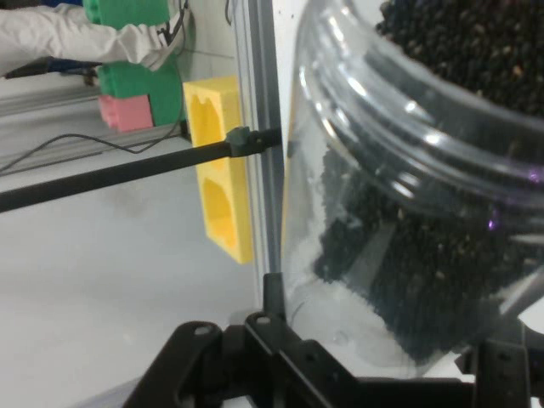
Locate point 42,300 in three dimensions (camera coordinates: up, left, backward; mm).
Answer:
(-207, 490, -1108)

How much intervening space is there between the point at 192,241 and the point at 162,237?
0.285ft

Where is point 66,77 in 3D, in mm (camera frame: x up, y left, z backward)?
(680, 1108, -2796)

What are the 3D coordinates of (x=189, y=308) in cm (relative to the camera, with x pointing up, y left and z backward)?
(-21.0, 16.7, -103.4)

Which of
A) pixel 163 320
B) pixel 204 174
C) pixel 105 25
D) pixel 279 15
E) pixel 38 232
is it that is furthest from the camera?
pixel 105 25

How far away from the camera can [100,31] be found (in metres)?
1.842

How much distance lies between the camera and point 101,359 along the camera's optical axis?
92.8cm

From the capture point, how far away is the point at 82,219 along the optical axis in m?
1.434

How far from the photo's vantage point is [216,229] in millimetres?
911

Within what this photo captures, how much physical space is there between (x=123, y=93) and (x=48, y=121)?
615 millimetres

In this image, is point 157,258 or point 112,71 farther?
point 112,71

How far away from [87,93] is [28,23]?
34.88 inches

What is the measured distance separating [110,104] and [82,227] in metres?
0.742

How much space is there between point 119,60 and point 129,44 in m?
0.070

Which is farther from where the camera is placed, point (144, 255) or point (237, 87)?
point (144, 255)

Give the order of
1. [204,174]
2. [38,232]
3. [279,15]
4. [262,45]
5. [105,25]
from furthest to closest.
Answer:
[105,25], [38,232], [204,174], [262,45], [279,15]

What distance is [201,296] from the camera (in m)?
1.063

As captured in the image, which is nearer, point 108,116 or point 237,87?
point 237,87

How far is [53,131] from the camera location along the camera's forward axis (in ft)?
7.200

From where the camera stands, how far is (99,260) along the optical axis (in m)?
1.234

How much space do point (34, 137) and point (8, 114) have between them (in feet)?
1.680

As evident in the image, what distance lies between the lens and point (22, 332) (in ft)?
3.329

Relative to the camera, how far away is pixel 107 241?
1.310 meters
